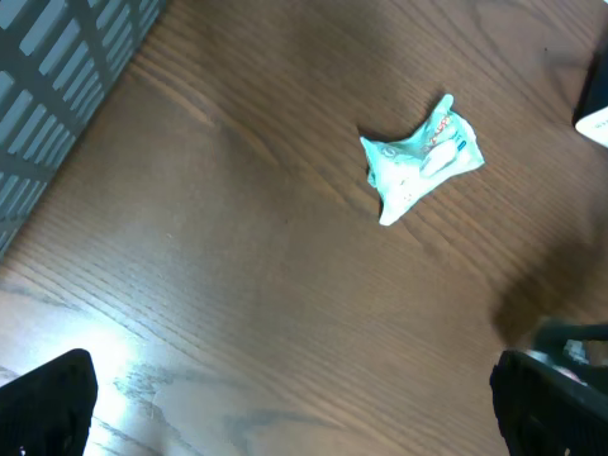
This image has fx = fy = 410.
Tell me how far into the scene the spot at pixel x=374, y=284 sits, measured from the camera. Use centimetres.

38.9cm

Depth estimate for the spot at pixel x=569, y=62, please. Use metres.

0.452m

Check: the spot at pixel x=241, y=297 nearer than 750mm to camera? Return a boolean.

true

